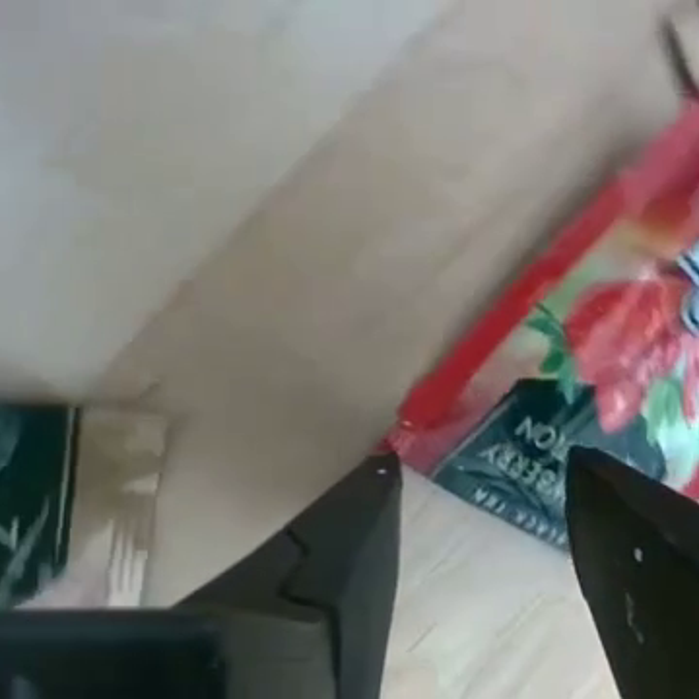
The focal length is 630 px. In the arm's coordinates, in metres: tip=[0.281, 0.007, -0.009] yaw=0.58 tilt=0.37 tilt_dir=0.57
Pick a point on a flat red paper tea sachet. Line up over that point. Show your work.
Flat red paper tea sachet: at (643, 350)
Where the gripper would land: (475, 465)
Gap right in the picture ~ 0.028 m
Gap up in the picture ~ 0.020 m
Picture right, in the arm's axes = (cos(yaw), sin(yaw)) = (cos(0.58), sin(0.58)) = (0.836, 0.548)
Picture up, in the arm's axes = (-sin(yaw), cos(yaw)) = (-0.548, 0.836)
Move = gap right * picture right + gap up * picture up = 0.028 * (0.836, 0.548) + 0.020 * (-0.548, 0.836) = (0.012, 0.032) m
New position = tip + move = (0.281, 0.007) + (0.012, 0.032) = (0.293, 0.039) m
Distance to move = sqrt(0.012**2 + 0.032**2) = 0.034 m
Lined up to begin with (within 0.02 m)? 0.034 >= 0.02, so no
